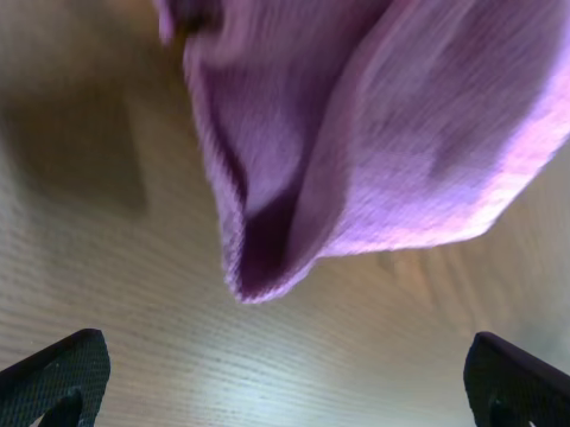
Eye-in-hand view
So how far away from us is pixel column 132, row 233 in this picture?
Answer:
12.6cm
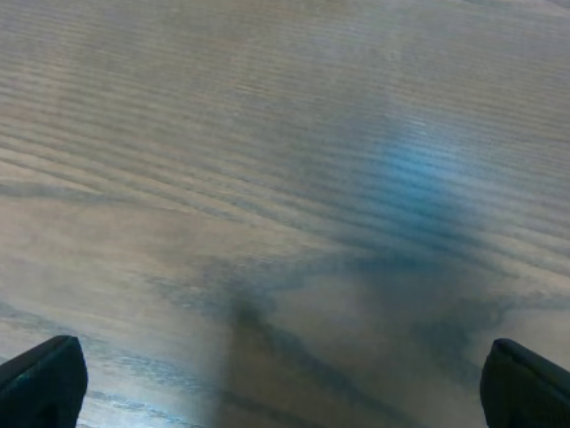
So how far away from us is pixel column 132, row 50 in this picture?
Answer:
25.7cm
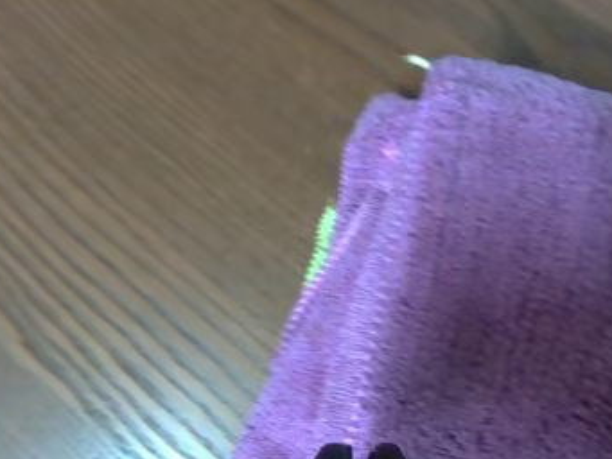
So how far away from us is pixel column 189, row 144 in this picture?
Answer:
27.0cm
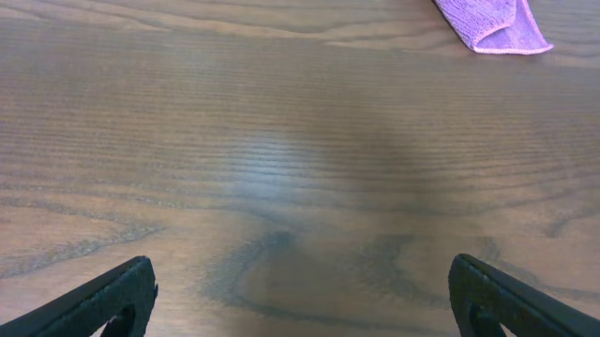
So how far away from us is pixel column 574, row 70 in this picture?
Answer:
30.5cm
